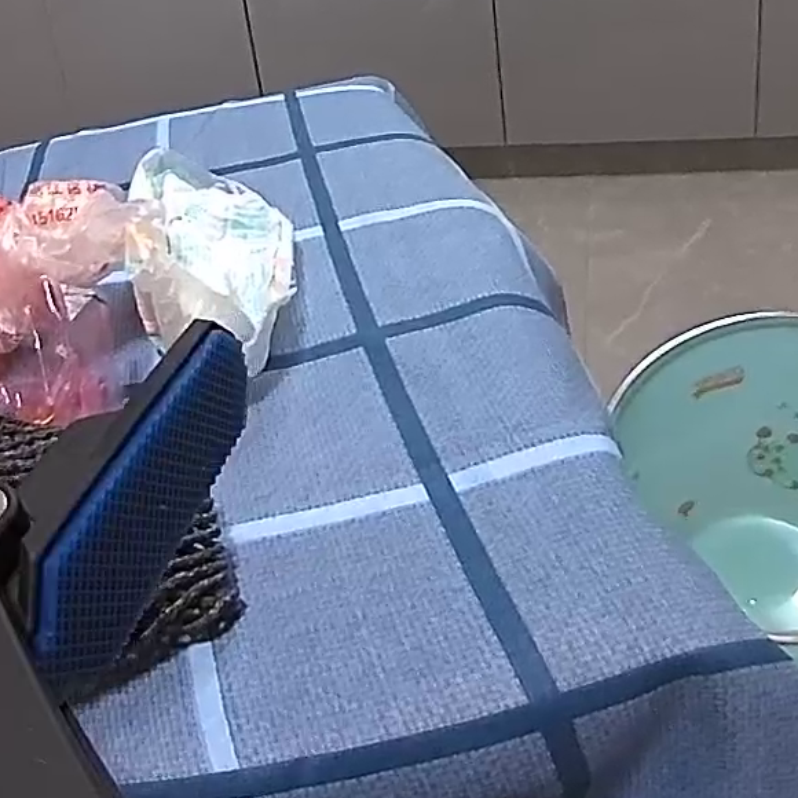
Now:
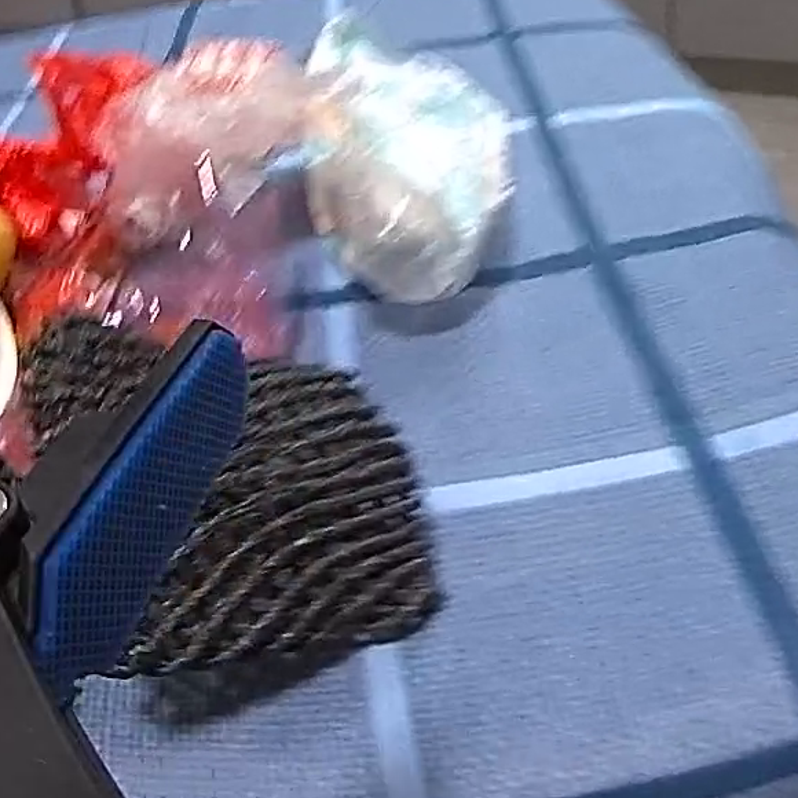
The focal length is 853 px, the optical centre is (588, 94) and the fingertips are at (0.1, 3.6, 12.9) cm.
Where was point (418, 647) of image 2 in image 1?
[225, 644]
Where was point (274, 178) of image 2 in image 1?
[106, 291]
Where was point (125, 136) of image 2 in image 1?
out of view
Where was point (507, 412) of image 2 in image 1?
[289, 464]
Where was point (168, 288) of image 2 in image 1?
[27, 384]
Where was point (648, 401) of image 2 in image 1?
[400, 450]
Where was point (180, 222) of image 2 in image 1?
[32, 330]
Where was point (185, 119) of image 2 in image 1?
[30, 246]
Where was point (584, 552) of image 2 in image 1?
[346, 567]
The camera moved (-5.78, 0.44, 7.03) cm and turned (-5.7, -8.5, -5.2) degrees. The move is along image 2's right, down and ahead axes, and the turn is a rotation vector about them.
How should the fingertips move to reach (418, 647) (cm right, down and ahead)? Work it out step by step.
In image 1: (225, 644)
Lens distortion: too large to triangulate
Depth ≈ 19.1 cm
Right of the camera ≈ -4.6 cm
Down from the camera ≈ 14.9 cm
From the fingertips = (right, down, depth) − fingertips = (-4.6, 14.9, 19.1) − (0.1, 3.6, 12.9) = (-4.7, 11.3, 6.2) cm
Would closing now pinch that exact spot? no
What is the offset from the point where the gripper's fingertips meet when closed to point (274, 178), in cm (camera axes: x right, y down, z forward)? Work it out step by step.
In image 1: (106, 291)
Lens distortion: too large to triangulate
Depth ≈ 32.9 cm
Right of the camera ≈ -12.8 cm
Down from the camera ≈ 3.4 cm
From the fingertips = (right, down, depth) − fingertips = (-12.8, 3.4, 32.9) − (0.1, 3.6, 12.9) = (-12.9, -0.2, 20.0) cm
Would closing now pinch that exact spot? no
